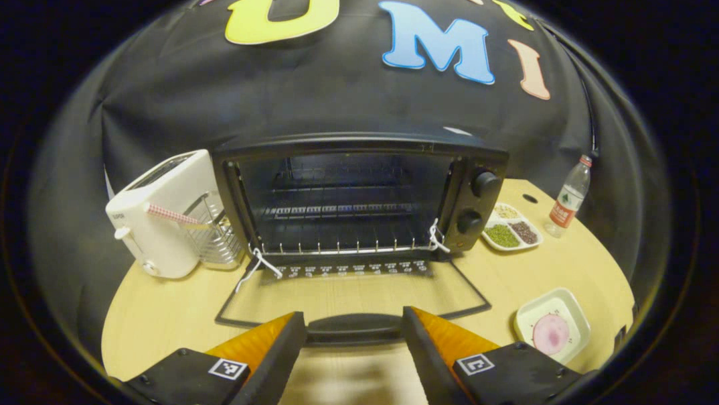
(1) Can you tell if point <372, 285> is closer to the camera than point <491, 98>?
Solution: yes
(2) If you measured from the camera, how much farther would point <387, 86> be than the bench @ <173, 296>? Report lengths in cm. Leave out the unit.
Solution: 25.1
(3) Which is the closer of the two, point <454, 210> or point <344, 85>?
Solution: point <454, 210>
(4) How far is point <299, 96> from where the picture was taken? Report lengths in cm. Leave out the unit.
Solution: 44.5
